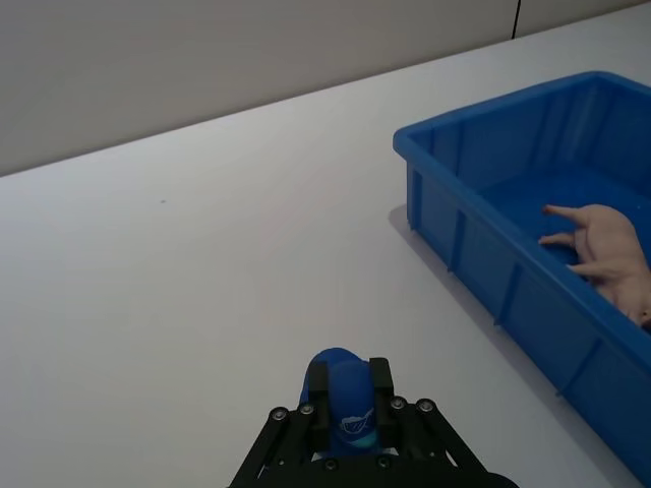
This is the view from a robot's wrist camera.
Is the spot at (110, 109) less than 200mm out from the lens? No.
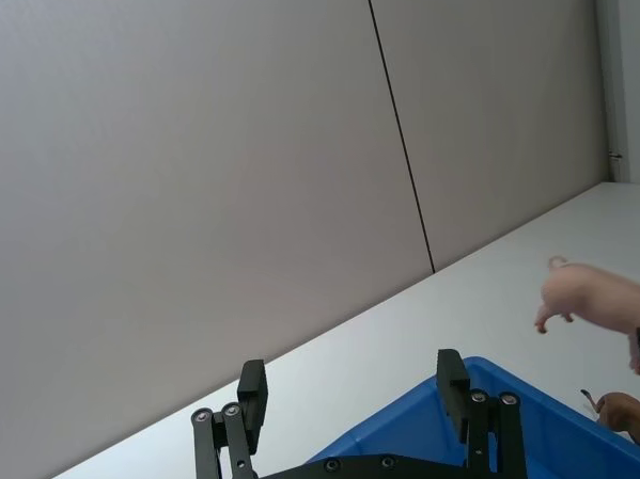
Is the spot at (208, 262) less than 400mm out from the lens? No.
